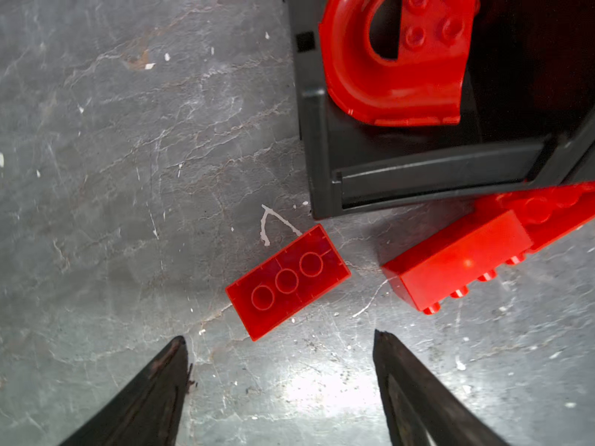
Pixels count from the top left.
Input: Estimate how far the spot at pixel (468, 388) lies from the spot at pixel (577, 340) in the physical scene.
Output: 0.066 m
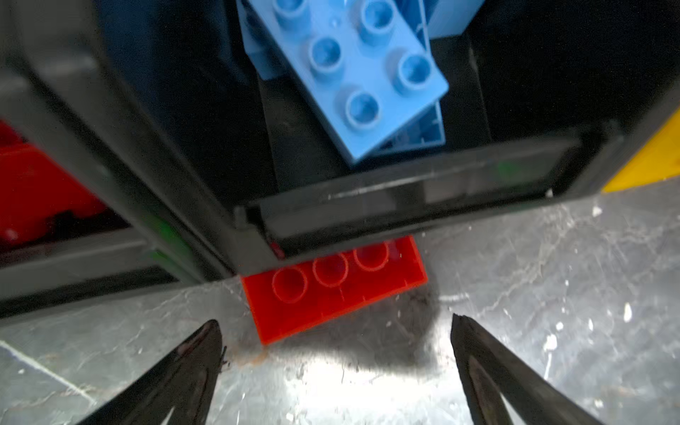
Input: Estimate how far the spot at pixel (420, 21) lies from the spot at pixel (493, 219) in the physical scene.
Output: 0.083 m
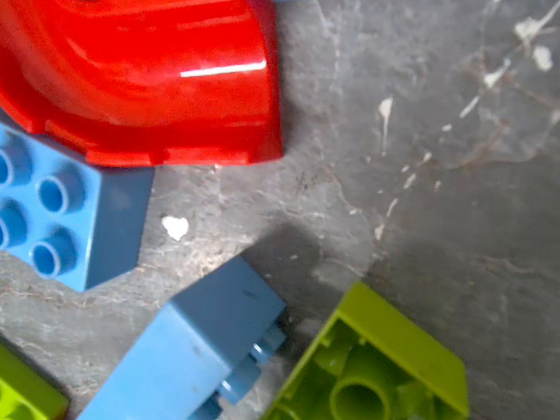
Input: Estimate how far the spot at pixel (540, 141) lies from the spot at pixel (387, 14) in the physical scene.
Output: 0.041 m
